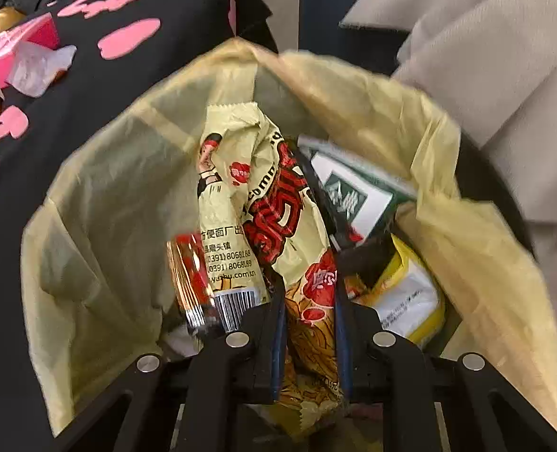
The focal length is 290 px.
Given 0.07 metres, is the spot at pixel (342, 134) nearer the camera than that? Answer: No
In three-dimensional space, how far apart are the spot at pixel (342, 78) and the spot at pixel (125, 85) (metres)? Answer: About 0.145 metres
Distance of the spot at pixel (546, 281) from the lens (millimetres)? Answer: About 132 millimetres
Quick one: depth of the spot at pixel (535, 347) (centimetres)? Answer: About 6.9 centimetres
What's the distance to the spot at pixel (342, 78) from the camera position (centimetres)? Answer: About 14.1 centimetres
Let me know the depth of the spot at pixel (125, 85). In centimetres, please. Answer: About 16.7 centimetres
